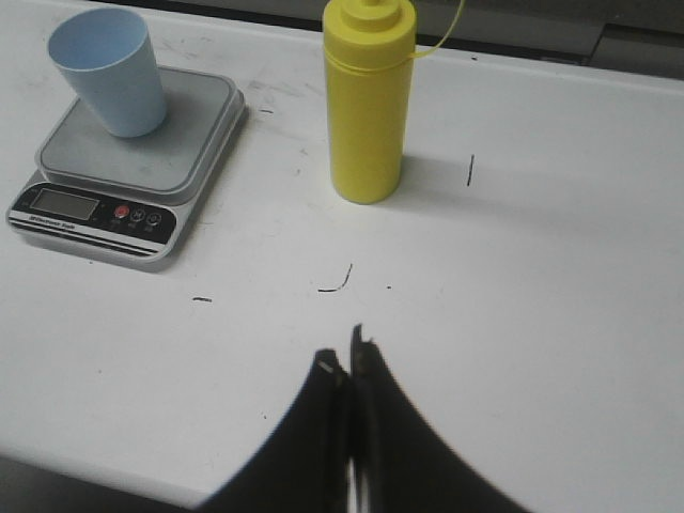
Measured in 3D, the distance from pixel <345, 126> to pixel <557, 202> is 20.8 centimeters.
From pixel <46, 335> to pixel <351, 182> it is 26.5 centimeters.
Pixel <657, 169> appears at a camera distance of 48.7 centimeters.
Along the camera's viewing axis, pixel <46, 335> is 40.1 centimeters out.
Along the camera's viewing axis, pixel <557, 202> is 46.7 centimeters out.
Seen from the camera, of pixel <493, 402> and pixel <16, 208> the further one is pixel <16, 208>.
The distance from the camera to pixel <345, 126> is 39.2 centimeters.
